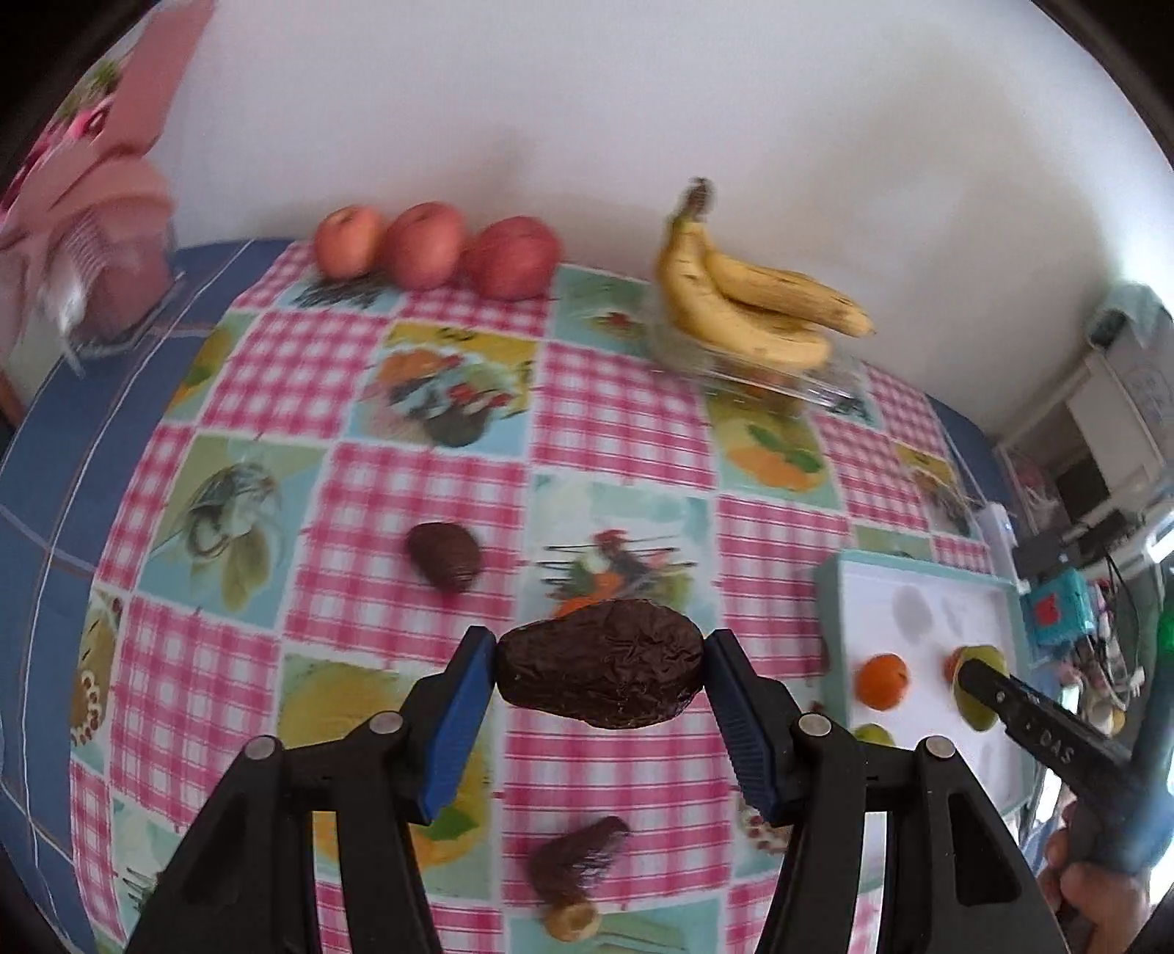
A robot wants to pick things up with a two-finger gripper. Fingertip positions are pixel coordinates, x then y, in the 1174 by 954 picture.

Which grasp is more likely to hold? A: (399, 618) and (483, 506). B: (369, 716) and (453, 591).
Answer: A

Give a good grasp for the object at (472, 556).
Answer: [[430, 612], [455, 519]]

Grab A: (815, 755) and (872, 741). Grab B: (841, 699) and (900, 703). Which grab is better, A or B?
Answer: B

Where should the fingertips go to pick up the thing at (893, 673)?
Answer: [[867, 645], [878, 727]]

